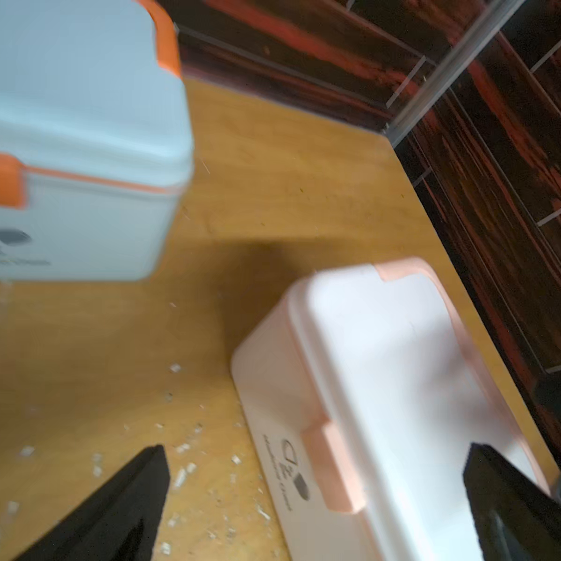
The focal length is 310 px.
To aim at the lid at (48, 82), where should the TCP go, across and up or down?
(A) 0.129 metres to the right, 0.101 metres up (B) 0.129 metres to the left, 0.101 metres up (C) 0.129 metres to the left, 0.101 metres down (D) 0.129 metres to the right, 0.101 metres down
B
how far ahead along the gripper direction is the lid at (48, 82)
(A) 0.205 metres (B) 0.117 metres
B
